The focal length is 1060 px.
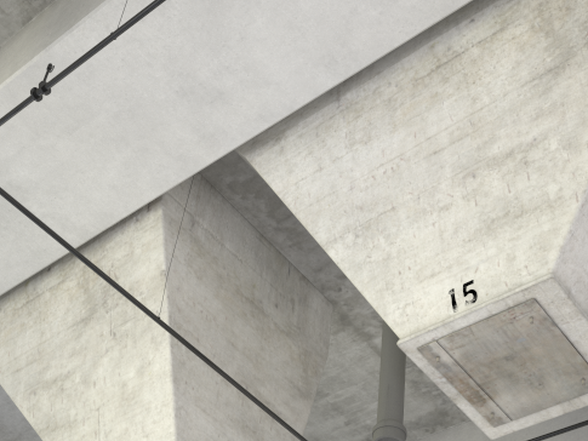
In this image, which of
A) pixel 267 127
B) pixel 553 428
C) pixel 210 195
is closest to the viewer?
pixel 267 127

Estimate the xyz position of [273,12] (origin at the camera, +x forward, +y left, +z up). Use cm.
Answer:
(758, 14, 134)

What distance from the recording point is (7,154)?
8.59 m

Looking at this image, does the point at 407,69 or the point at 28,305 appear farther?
the point at 28,305

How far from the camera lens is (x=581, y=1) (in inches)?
278

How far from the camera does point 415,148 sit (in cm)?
745

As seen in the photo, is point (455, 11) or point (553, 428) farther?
point (553, 428)

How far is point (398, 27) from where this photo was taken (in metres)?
7.56

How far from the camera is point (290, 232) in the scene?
32.4 ft

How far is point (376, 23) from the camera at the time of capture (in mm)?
7558

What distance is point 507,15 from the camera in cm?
741

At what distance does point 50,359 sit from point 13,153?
5.66 feet

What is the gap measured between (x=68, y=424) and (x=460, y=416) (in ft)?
15.2

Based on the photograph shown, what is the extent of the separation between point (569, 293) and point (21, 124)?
14.2ft

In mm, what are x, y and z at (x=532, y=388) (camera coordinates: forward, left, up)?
(6975, -1579, -1090)

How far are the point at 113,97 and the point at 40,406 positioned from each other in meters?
2.64

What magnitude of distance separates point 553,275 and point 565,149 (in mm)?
817

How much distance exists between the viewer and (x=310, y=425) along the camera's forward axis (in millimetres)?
11744

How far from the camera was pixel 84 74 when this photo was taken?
8041 mm

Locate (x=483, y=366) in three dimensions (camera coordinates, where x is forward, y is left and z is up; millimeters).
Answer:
(6876, -1227, -931)

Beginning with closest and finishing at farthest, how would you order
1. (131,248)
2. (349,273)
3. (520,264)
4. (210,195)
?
(520,264) < (349,273) < (131,248) < (210,195)

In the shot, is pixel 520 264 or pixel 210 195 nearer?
pixel 520 264

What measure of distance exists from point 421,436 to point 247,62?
5449mm
